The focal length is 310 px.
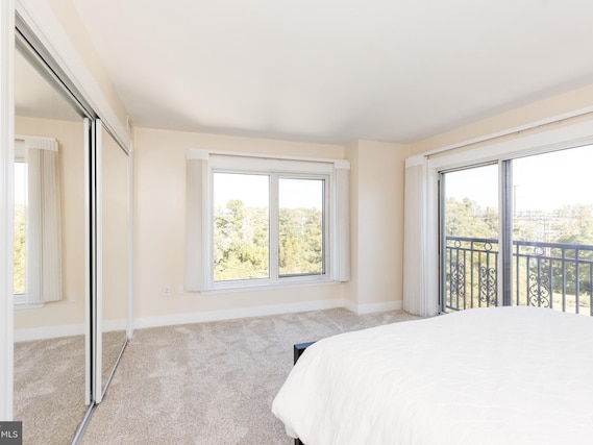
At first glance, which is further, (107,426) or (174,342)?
(174,342)

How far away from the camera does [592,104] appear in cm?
255

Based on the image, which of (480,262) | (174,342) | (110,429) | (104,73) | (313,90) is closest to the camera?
(110,429)

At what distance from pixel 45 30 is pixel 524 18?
231cm

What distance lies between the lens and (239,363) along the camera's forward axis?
2672mm

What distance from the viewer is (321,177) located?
4379mm

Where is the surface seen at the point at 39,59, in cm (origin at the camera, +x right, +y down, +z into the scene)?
(-104, -66, 119)

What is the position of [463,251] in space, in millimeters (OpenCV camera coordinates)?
(2069, 362, 3901)

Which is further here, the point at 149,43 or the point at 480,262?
the point at 480,262

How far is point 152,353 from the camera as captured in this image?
111 inches

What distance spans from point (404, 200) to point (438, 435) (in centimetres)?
372

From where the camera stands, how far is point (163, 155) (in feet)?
11.8

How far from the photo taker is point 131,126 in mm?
3334

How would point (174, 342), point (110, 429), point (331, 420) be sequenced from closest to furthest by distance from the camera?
point (331, 420), point (110, 429), point (174, 342)

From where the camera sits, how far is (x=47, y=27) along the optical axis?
1.15 meters

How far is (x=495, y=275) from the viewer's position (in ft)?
11.7

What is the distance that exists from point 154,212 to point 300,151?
6.75ft

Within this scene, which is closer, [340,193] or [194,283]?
[194,283]

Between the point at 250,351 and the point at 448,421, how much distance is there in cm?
228

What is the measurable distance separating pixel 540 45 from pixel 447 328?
185 centimetres

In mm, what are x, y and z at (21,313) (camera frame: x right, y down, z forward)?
(-992, 326, 1059)

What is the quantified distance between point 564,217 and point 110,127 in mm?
3909

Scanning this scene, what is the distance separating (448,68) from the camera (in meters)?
2.25
